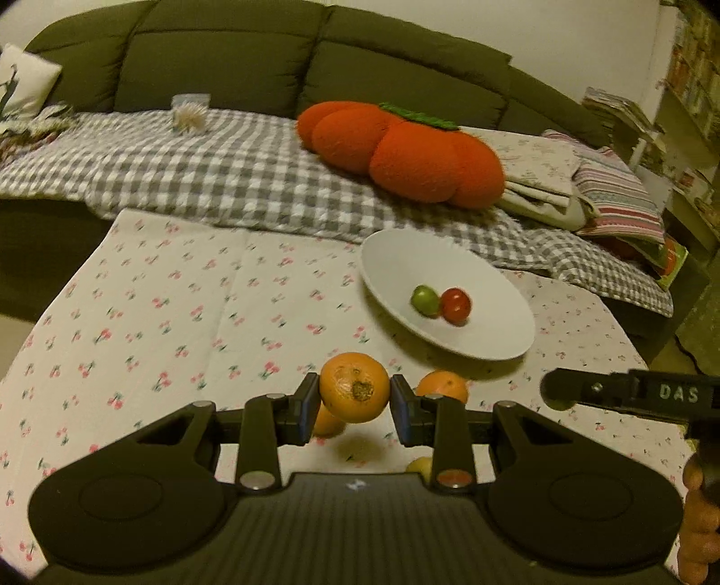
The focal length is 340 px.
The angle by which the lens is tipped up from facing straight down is 54 degrees.
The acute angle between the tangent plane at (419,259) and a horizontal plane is 32 degrees.
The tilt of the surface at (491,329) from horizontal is 23 degrees.
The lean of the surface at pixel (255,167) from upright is 72 degrees.
